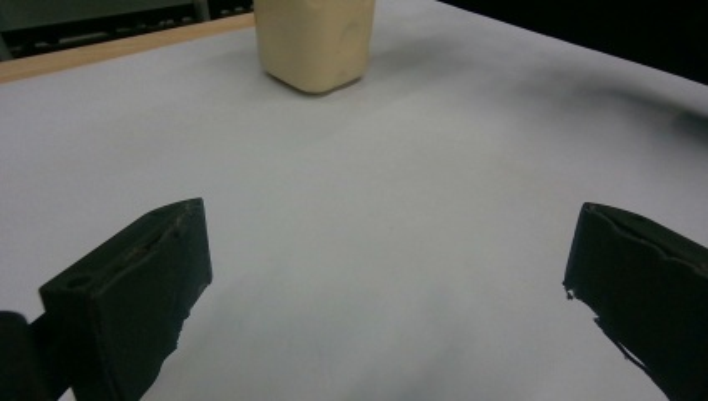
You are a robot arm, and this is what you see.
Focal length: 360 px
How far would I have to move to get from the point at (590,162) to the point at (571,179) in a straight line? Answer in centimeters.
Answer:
3.6 centimeters
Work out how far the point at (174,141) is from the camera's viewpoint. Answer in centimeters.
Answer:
25.9 centimeters
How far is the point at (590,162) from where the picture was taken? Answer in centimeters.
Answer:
28.9 centimeters
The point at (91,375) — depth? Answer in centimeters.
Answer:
5.7 centimeters
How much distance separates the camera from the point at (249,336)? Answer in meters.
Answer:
0.161 meters
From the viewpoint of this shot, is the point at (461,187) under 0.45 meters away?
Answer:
yes
